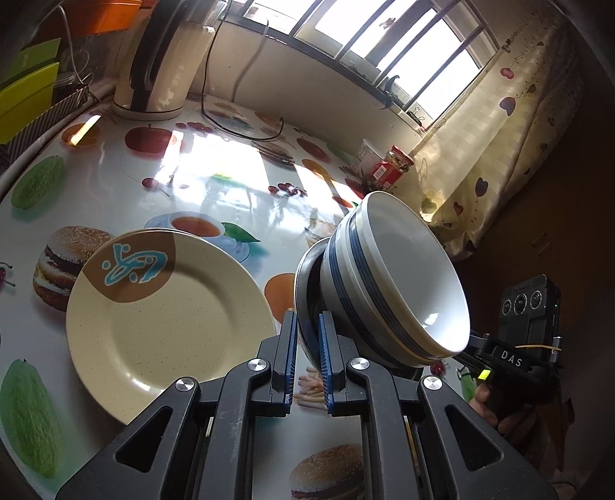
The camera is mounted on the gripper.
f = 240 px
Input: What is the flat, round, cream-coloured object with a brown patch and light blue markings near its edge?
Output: A plate
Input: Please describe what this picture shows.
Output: The picture shows a black gripper at a stack of tilted bowls beside a cream-coloured plate, on a surface with a colourful food-patterned covering near a barred window.
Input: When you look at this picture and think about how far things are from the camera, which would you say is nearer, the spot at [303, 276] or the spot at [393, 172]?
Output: spot at [303, 276]
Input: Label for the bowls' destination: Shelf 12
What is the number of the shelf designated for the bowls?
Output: Shelf 12
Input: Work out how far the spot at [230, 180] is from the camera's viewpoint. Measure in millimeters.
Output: 294
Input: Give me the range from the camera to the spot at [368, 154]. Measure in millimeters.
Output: 540
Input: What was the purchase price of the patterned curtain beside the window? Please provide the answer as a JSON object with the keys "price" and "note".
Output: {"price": null, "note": "The price cannot be determined from the photo."}
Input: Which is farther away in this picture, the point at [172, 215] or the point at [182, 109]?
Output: point at [182, 109]
